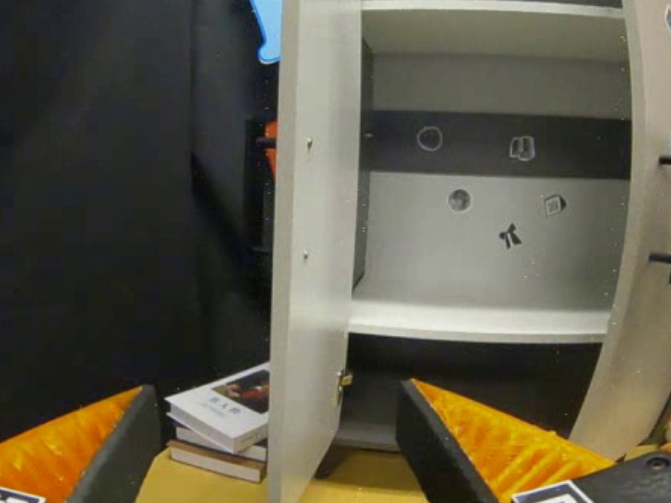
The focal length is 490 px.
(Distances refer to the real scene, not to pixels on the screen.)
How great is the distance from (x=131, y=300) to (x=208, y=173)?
1.319 ft

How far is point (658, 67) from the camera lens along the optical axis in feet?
1.299

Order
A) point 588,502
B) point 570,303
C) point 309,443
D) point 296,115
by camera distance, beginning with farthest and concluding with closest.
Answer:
point 570,303 → point 309,443 → point 296,115 → point 588,502

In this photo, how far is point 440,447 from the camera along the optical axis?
122mm

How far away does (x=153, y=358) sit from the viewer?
3.776 ft

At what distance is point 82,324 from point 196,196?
467 mm

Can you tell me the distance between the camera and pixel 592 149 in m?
0.743

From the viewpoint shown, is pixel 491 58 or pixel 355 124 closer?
pixel 355 124

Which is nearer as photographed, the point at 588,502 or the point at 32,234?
the point at 588,502

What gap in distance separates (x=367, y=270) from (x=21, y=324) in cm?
66.9

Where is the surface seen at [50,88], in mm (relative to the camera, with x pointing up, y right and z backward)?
(330, -531, -757)

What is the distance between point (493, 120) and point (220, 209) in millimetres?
716

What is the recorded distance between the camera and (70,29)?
2.473 feet

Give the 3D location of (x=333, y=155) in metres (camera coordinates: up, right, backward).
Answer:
(0.100, -0.001, -0.445)

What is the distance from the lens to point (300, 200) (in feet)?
1.172

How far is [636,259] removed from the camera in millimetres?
459

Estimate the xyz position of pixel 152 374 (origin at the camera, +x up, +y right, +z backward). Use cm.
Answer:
(-37.0, -45.2, -115.3)

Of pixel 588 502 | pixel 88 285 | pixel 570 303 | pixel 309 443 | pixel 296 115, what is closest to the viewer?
pixel 588 502

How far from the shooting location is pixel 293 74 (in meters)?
0.319

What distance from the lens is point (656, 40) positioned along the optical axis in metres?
0.388

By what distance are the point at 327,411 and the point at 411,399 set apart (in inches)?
17.85

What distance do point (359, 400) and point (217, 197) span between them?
2.260ft

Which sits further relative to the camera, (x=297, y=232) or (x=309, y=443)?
(x=309, y=443)
